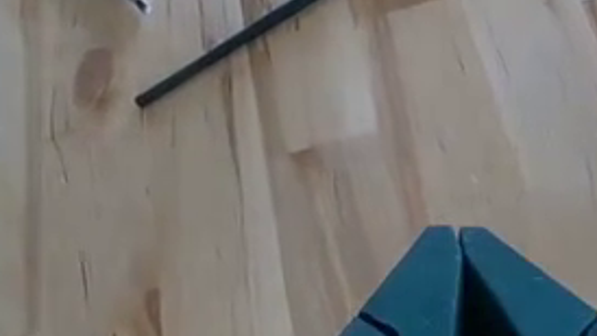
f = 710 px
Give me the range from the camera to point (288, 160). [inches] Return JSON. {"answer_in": 10.3}
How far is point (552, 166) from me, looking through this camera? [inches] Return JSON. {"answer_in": 9.2}
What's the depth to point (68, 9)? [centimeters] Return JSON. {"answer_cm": 32.1}
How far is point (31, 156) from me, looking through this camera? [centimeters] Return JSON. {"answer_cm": 29.2}
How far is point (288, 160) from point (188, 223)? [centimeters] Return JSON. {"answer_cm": 4.2}
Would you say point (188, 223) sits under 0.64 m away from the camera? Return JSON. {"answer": true}
